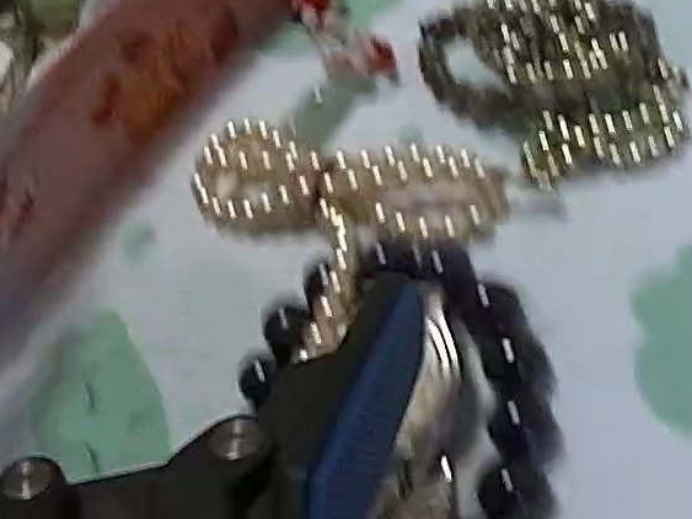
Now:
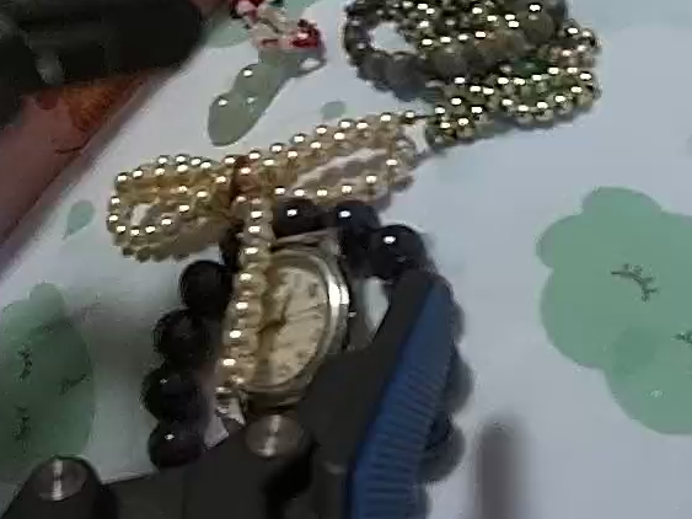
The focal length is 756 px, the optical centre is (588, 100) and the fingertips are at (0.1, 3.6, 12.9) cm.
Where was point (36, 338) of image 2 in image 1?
[101, 370]
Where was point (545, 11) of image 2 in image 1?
[632, 43]
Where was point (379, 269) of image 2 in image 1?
[473, 329]
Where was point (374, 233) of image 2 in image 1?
[469, 289]
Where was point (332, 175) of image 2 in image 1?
[412, 214]
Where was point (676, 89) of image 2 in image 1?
out of view
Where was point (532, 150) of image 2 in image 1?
[624, 198]
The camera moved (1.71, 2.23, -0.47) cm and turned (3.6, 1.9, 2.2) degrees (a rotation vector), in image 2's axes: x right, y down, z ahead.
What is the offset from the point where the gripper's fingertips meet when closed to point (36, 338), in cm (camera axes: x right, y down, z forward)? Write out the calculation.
In image 1: (101, 370)
Lens distortion: significant, but it mostly cancels in the depth
With the camera's turn undone = (101, 370) rotated by (-3.6, -1.9, -2.2) degrees = (64, 452)
Disparity in y = 452 - 338 = 114 px
Pixels from centre = 452 - 100 = 352 px
Depth = (focal length × move down - pixels from centre × move ahead) / disparity = (756 × 2.23 - 352 × (-0.47)) / 114 = (1685.88 - (-165.44)) / 114 = 1851.32 / 114 = 16.2 cm
Right of the camera ≈ -15.5 cm
Down from the camera ≈ 6.7 cm
From the fingertips = (right, down, depth) - fingertips = (-15.5, 6.7, 16.2) - (0.1, 3.6, 12.9) = (-15.6, 3.1, 3.3) cm
Would the fingertips close on that exact spot? no
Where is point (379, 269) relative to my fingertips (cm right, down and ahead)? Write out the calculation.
In image 1: (473, 329)
Lens distortion: small
With the camera's turn undone = (473, 329) rotated by (-3.6, -1.9, -2.2) degrees = (454, 388)
Disparity in y = 388 - 269 = 119 px
Pixels from centre = 388 - 100 = 288 px
Depth = (focal length × move down - pixels from centre × move ahead) / disparity = (756 × 2.23 - 288 × (-0.47)) / 119 = (1685.88 - (-135.36)) / 119 = 1821.24 / 119 = 15.3 cm
Right of the camera ≈ -4.4 cm
Down from the camera ≈ 3.6 cm
From the fingertips = (right, down, depth) - fingertips = (-4.4, 3.6, 15.3) - (0.1, 3.6, 12.9) = (-4.5, 0.0, 2.4) cm
Would the fingertips close on that exact spot? no
